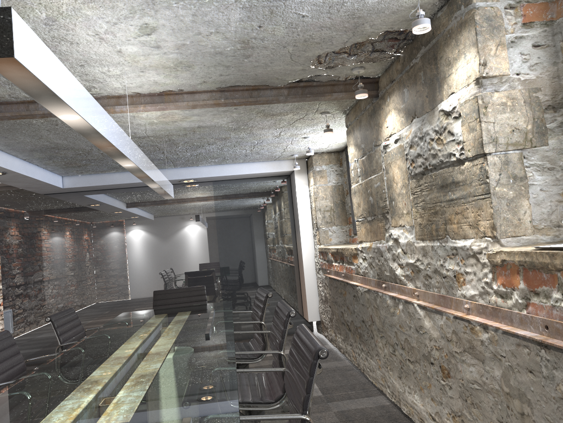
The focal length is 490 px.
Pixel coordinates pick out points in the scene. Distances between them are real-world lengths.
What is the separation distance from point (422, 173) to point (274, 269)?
386 cm

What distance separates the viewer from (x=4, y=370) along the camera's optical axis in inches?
96.0

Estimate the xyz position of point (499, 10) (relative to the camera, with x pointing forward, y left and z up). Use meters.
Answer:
(1.94, -0.87, 0.80)

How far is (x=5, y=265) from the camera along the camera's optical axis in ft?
19.2

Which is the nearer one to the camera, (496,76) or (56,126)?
(496,76)

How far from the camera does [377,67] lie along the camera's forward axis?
2.90m

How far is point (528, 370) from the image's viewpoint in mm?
1743

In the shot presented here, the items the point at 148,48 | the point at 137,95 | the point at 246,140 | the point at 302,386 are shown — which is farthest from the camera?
the point at 246,140

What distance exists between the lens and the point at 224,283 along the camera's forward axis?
6.09 meters

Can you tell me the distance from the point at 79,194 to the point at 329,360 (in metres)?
3.63

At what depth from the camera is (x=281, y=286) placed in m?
6.17

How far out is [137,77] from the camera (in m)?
2.70

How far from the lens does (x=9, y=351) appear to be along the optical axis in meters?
2.57

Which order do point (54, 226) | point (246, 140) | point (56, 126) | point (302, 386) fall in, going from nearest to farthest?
1. point (302, 386)
2. point (56, 126)
3. point (246, 140)
4. point (54, 226)

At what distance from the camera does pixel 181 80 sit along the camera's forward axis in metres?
2.80

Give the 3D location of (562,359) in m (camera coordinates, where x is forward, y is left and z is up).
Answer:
(1.55, -0.89, -0.47)

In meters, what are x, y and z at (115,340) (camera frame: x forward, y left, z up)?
(2.76, 0.94, -0.73)

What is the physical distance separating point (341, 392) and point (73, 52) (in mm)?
2901

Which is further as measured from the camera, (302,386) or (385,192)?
(385,192)

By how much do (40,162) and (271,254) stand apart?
9.31ft

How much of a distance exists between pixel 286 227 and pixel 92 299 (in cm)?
254

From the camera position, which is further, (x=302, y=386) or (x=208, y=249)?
(x=208, y=249)

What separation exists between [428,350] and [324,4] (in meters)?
1.84
